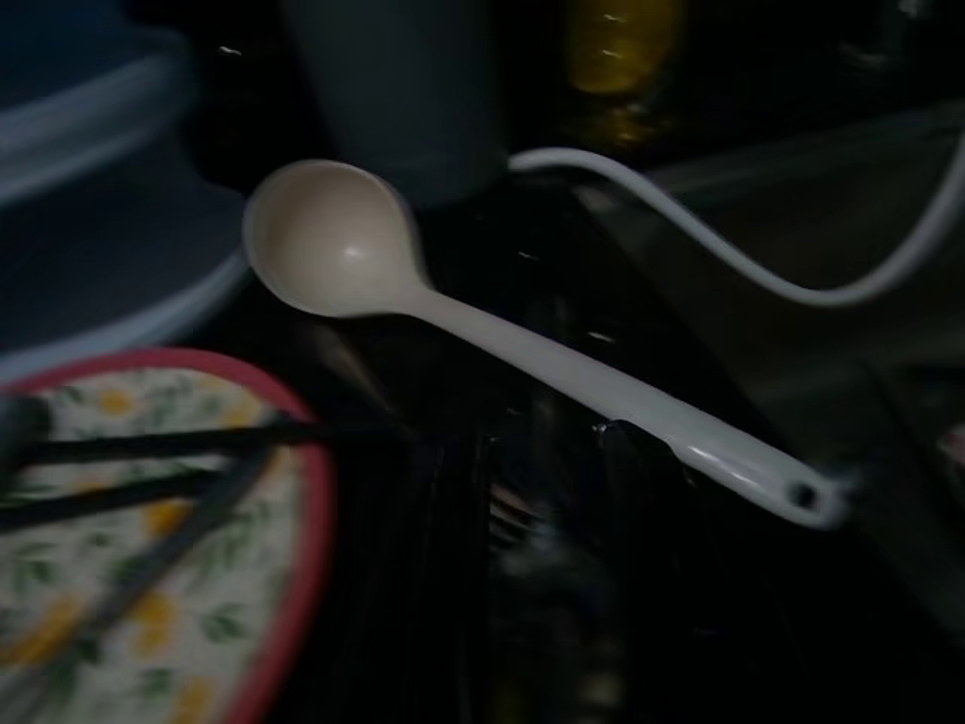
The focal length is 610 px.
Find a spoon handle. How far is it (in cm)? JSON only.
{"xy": [762, 474], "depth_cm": 18.3}
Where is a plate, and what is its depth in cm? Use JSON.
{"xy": [202, 649], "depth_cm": 16.7}
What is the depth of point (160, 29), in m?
0.304
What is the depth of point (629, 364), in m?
0.247
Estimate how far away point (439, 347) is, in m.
0.261
